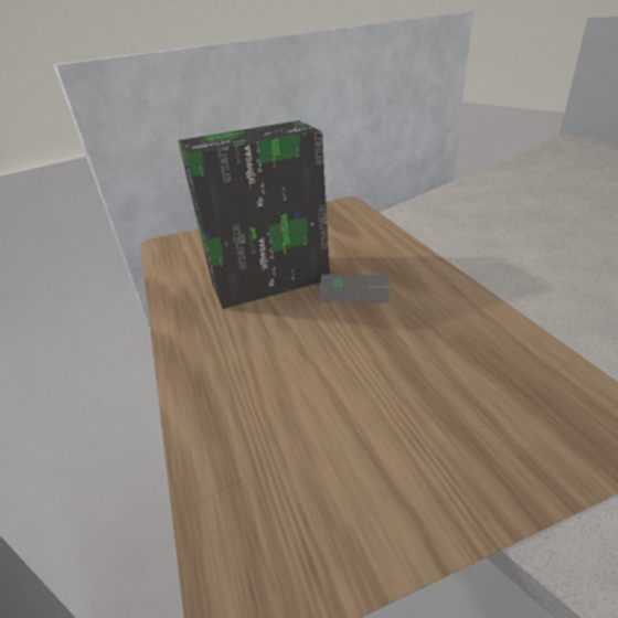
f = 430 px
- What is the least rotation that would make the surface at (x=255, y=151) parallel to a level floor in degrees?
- about 90°
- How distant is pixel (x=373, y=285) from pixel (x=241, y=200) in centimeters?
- about 19.6 cm
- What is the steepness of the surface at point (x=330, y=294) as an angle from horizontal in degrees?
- about 90°
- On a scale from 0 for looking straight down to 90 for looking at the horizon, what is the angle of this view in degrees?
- about 55°
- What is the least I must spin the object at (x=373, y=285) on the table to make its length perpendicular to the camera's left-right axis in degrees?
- about 80°
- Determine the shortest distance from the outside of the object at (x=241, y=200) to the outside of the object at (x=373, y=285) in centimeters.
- about 1.8 cm
